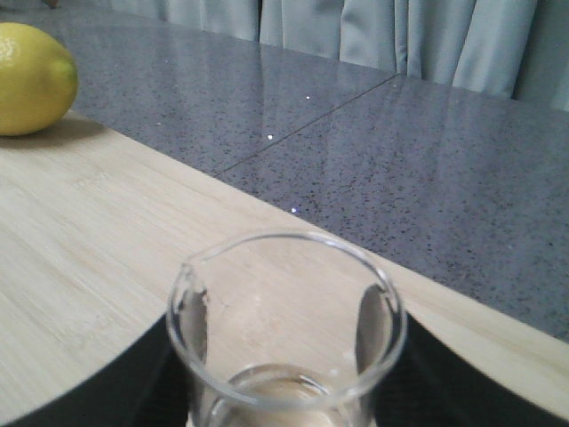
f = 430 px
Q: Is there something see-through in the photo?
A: Yes, a clear glass or cup.
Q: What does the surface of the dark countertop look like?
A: It is dark grey with fine lighter speckles all over.
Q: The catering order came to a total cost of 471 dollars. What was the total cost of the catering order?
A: 471 dollars
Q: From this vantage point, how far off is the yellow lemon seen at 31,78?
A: 9.7 inches
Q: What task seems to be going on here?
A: The gripper seems to be picking up or placing a clear glass on a wooden board.
